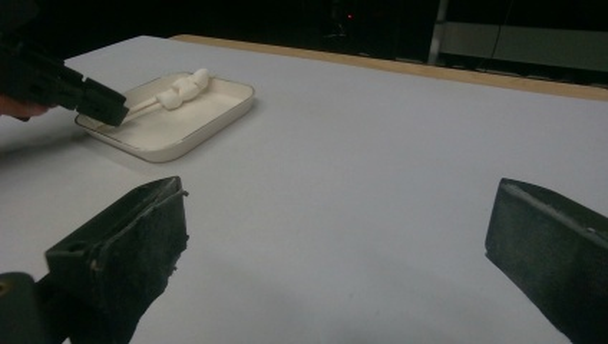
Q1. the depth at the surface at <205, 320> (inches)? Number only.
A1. 6.5

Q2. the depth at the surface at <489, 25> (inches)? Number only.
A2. 56.5

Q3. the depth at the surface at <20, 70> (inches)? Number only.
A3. 9.9

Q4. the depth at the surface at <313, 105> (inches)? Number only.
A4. 13.9

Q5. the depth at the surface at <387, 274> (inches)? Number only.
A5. 7.1

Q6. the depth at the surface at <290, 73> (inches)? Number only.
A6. 17.1

